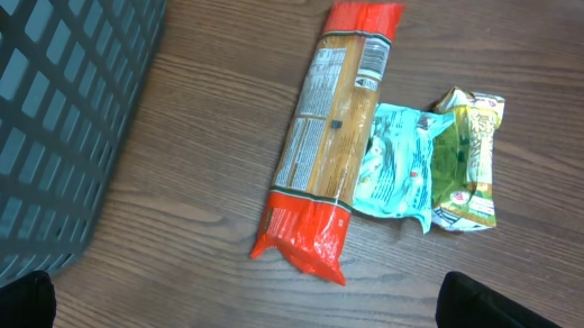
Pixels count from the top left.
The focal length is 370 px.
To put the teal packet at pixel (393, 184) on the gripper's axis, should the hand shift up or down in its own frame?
Down
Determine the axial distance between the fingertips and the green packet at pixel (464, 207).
19.4 cm
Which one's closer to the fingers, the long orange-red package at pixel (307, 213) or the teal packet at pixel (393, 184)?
The long orange-red package
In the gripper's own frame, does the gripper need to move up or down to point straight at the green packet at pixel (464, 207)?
Down
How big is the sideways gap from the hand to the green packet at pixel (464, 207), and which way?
19.4 cm right
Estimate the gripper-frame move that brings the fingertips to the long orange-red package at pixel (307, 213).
6.0 cm right, 11.1 cm down and 20.2 cm forward
